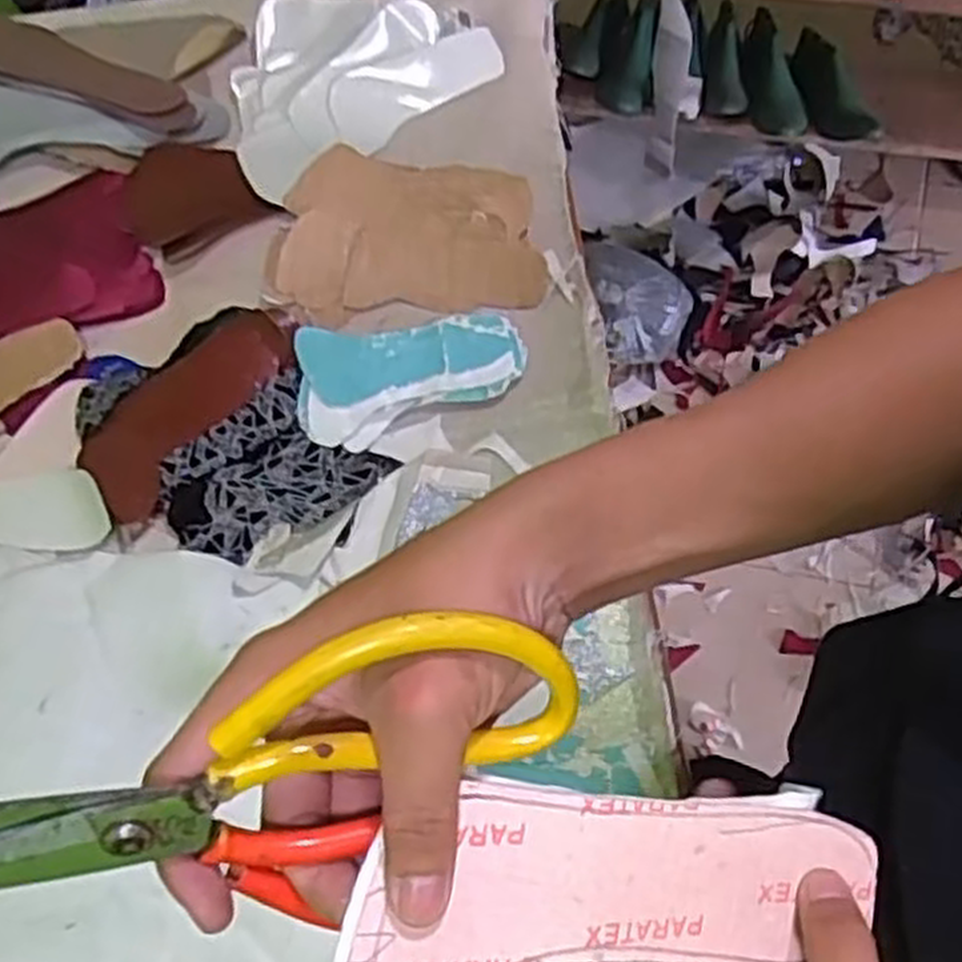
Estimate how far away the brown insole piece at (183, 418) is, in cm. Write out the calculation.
Edges: (272, 316), (102, 502)
Physical size ~ 19.7 cm
Size in the image = sqrt((272 - 102)**2 + (502 - 316)**2) = 252 px
Focal length ~ 980 px
Distance = focal length * physical size / size in the image = 980 * 19.7 / 252 = 76.6 cm
